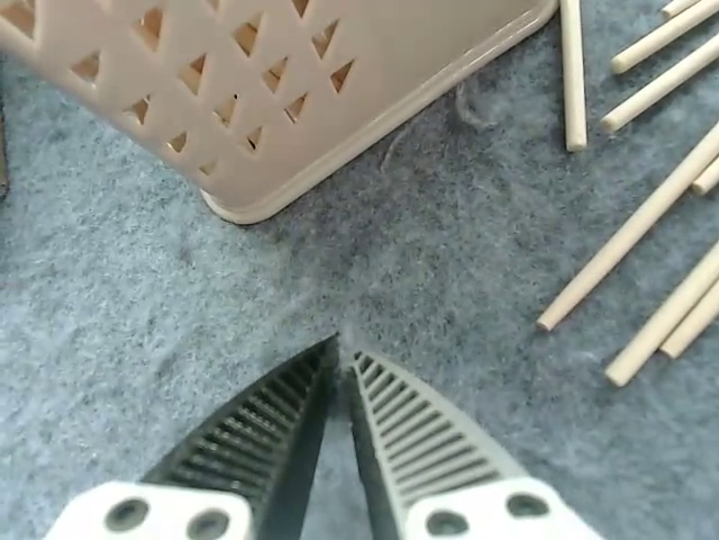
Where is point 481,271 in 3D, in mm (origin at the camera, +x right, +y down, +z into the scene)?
(37, 0, 152)

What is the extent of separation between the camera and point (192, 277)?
0.18 m

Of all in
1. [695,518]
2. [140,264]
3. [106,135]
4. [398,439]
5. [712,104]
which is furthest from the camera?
[106,135]

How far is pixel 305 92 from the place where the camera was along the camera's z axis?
0.461 ft

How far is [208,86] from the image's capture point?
0.398ft

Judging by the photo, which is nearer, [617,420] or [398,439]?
[398,439]

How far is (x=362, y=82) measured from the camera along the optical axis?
149 millimetres

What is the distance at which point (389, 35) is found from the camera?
139 millimetres

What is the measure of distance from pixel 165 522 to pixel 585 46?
0.17m

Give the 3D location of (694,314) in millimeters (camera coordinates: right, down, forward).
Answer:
(86, 11, 131)

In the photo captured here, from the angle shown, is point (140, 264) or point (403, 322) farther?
point (140, 264)

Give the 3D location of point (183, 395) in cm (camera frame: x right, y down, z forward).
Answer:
(-5.7, 4.1, 16.6)

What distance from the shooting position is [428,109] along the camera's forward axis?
17.1 centimetres

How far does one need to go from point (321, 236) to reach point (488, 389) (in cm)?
7.1

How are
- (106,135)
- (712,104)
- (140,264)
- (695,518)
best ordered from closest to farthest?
1. (695,518)
2. (712,104)
3. (140,264)
4. (106,135)

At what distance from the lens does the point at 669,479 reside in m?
0.13

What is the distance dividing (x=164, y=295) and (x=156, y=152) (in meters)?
0.06

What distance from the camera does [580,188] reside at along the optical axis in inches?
5.92

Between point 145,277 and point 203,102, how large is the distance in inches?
3.23

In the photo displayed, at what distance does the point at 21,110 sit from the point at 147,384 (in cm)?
14.4

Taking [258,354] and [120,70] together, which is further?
[258,354]

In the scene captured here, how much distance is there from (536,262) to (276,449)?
0.305ft

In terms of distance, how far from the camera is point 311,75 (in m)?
0.14
